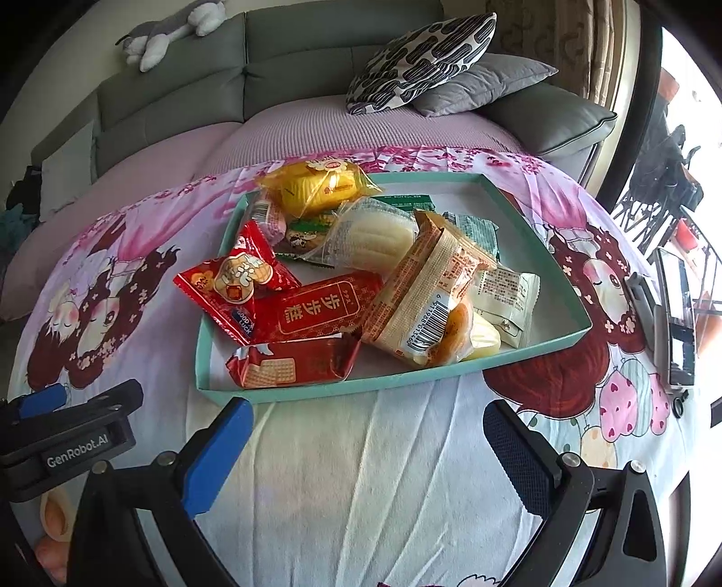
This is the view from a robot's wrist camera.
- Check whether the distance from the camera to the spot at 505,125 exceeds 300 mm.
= Yes
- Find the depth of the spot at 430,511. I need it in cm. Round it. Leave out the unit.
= 13
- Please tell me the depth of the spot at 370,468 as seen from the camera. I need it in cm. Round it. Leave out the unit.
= 15
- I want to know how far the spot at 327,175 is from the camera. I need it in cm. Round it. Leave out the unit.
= 22
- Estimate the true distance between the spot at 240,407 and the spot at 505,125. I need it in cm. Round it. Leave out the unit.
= 75
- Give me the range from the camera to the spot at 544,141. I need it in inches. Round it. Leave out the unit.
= 17
